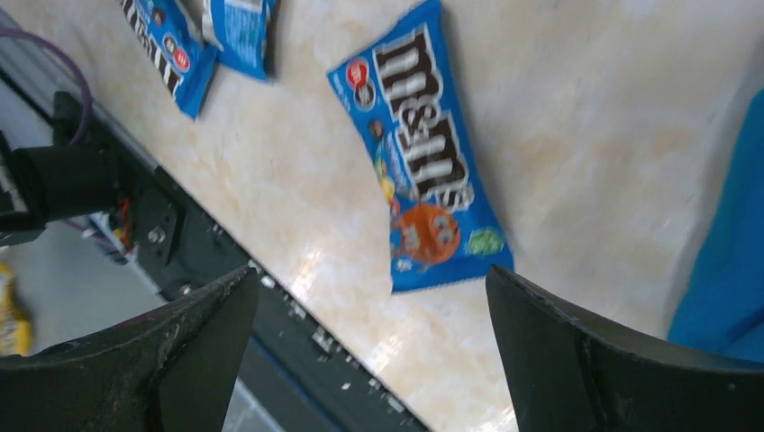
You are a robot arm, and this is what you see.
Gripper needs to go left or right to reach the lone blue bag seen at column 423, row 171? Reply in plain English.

Horizontally, the lone blue bag is offset from the gripper to the right.

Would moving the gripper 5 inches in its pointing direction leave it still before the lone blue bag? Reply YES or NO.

NO

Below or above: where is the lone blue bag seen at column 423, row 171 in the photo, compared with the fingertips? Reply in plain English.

In the photo, the lone blue bag seen at column 423, row 171 is above the fingertips.

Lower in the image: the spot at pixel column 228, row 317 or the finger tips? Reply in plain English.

In the image, the spot at pixel column 228, row 317 appears lower than the finger tips.

